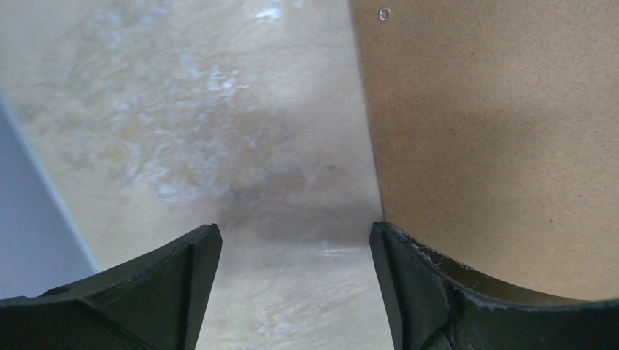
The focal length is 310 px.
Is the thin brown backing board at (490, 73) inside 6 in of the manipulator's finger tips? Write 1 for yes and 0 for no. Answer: 1
